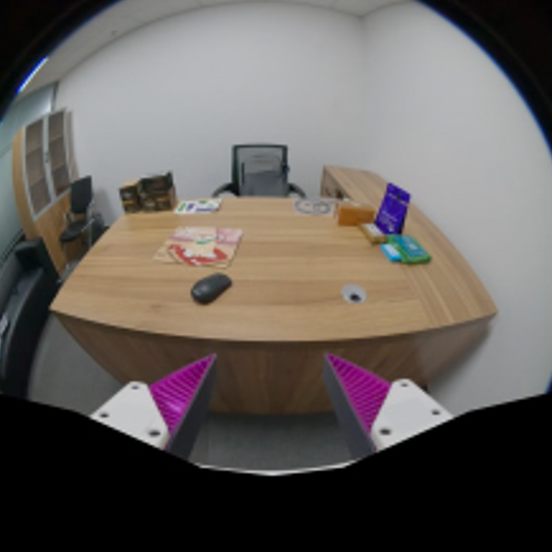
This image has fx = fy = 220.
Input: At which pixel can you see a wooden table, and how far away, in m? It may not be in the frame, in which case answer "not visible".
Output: (281, 321), 0.484 m
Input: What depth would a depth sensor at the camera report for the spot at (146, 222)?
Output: 0.805 m
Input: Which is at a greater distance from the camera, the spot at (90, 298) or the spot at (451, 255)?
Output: The spot at (451, 255)
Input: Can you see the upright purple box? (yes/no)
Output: Yes
